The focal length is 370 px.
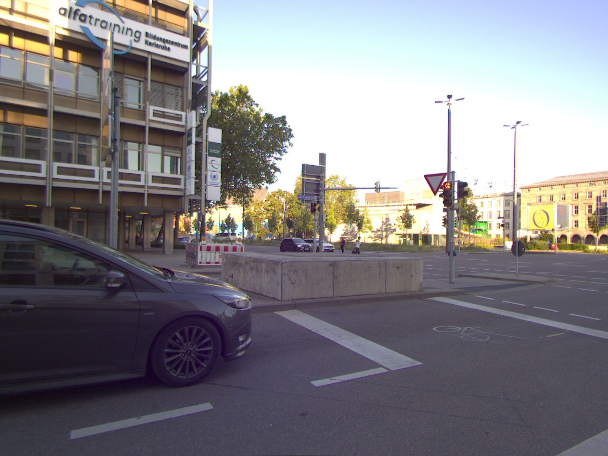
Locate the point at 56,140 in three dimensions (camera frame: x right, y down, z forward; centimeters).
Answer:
(-1620, -549, 2432)

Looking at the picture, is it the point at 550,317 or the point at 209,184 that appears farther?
the point at 209,184

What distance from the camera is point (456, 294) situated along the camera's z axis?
9.28 m

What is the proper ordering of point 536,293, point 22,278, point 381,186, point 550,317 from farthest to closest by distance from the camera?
point 381,186
point 536,293
point 550,317
point 22,278

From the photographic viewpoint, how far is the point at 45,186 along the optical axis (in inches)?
793

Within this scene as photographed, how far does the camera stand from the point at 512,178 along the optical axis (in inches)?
1732

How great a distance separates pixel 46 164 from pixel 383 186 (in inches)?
928

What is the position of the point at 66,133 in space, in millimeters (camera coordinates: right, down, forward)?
(-14211, -5454, 22311)

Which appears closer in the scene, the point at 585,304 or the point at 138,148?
the point at 585,304

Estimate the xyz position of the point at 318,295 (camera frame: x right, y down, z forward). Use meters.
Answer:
(0.30, 1.34, 7.66)

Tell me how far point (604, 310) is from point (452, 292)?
2.97m

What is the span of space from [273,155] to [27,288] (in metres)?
33.4

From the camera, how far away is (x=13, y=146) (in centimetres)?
2557

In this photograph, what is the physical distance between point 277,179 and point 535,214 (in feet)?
199

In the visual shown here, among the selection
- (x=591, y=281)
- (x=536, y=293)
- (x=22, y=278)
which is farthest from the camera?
(x=591, y=281)

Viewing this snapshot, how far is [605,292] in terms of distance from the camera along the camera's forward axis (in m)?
10.4

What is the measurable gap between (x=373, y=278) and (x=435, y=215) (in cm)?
7534

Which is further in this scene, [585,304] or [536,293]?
[536,293]

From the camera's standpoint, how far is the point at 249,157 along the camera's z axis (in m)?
33.7

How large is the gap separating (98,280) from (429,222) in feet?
263

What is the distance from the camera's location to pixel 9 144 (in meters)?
25.5

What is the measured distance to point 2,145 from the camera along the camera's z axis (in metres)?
24.1

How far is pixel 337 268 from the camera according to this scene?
7.95 meters
